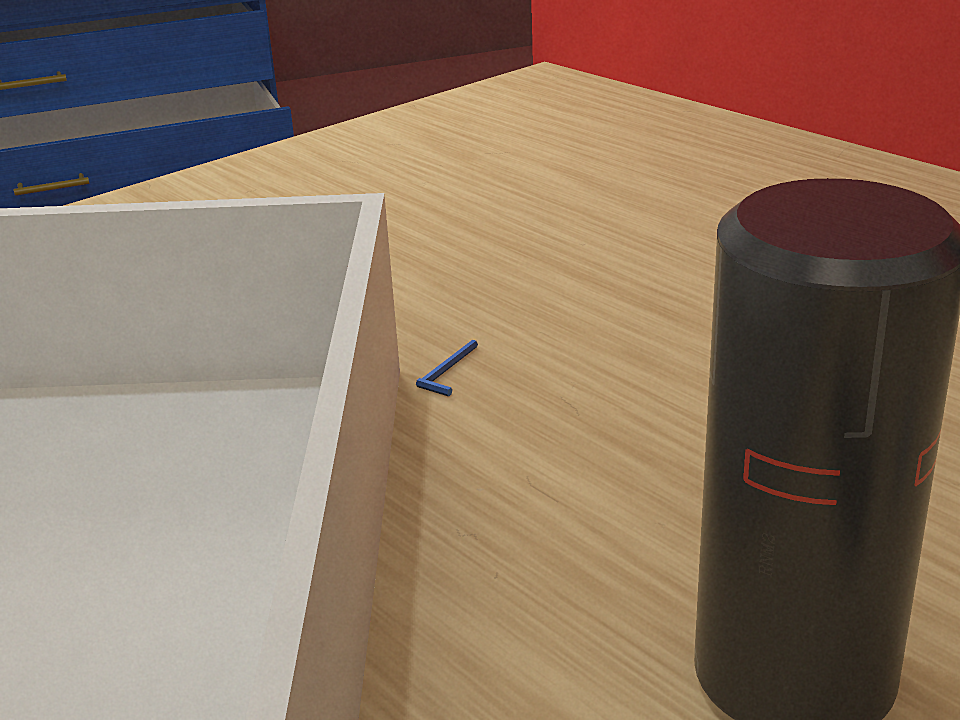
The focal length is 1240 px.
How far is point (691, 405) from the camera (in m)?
0.456
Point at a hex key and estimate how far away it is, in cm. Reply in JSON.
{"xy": [443, 368], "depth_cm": 48.4}
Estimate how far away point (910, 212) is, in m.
0.268
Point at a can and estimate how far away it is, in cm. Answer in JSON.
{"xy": [821, 443], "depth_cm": 26.6}
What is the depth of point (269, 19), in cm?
305.7
